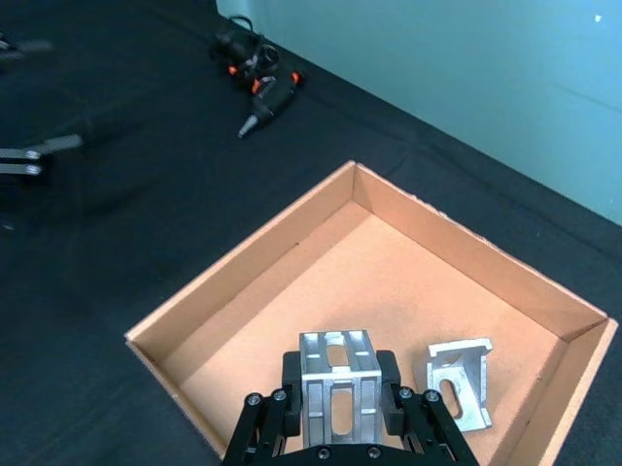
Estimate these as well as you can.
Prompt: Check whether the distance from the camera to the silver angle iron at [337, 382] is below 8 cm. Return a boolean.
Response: false

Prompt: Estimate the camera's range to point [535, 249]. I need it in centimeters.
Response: 30.1 cm

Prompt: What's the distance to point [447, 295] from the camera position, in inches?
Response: 10.7 in

